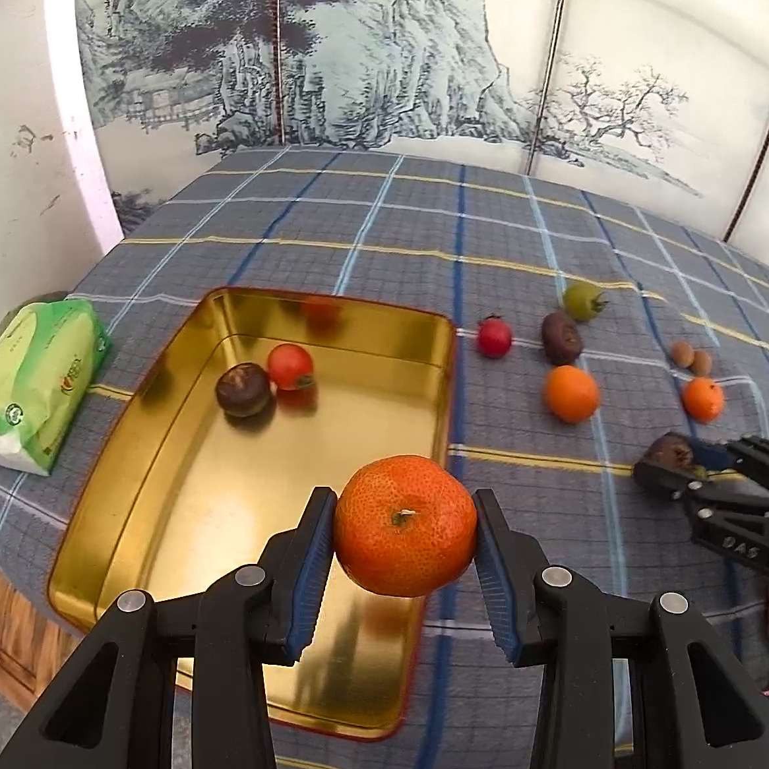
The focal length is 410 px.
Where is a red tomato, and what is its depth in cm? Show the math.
Location: (287, 361)
Endpoints: (288, 343), (290, 389)
Span in the image = √((290 − 288)² + (389 − 343)²) = 46 px
Actual span ≈ 3.0 cm
Distance = focal length × actual span / span in the image = 410 × 3.0 / 46 = 26.7 cm
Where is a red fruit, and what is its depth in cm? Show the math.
Location: (492, 338)
Endpoints: (494, 315), (494, 357)
Span in the image = 357 − 315 = 42 px
Actual span ≈ 3.2 cm
Distance = focal length × actual span / span in the image = 410 × 3.2 / 42 = 31.2 cm
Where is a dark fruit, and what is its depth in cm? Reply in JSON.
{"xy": [562, 343], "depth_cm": 28.7}
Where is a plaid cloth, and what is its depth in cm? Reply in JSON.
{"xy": [463, 243], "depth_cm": 41.2}
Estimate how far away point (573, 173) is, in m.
0.666
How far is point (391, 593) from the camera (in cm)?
9.7
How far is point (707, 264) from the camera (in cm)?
48.4
